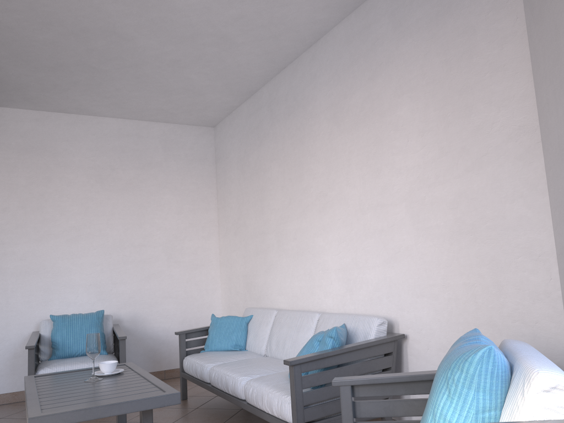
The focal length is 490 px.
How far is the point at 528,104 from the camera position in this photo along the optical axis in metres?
2.30

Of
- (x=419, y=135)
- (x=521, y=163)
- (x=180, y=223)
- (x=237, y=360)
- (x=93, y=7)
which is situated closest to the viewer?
(x=521, y=163)

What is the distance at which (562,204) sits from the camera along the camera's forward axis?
2011 mm

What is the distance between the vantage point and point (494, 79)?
247 centimetres

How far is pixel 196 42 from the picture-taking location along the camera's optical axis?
12.6 feet

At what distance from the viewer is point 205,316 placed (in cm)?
563

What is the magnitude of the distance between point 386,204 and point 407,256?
0.38 meters

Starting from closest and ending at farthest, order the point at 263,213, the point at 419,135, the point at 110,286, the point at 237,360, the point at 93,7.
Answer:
the point at 419,135, the point at 93,7, the point at 237,360, the point at 263,213, the point at 110,286

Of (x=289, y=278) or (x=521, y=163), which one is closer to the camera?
(x=521, y=163)

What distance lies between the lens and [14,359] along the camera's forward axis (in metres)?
4.69

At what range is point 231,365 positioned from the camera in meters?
3.60

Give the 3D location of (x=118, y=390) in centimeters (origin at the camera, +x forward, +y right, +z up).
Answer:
(272, -91, -100)

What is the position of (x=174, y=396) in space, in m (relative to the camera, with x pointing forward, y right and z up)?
(2.54, -0.56, -0.96)

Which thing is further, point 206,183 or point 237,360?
point 206,183

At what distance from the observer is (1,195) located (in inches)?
190

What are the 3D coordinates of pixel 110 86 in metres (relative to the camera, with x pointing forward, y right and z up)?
(4.60, -1.61, 1.17)

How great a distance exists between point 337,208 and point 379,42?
1199mm

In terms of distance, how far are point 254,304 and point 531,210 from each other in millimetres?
3180

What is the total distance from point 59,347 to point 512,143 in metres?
4.07

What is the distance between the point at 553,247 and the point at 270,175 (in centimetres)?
285

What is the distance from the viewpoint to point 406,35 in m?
3.04

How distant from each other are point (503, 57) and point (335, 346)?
70.0 inches

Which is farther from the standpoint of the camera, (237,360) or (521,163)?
(237,360)
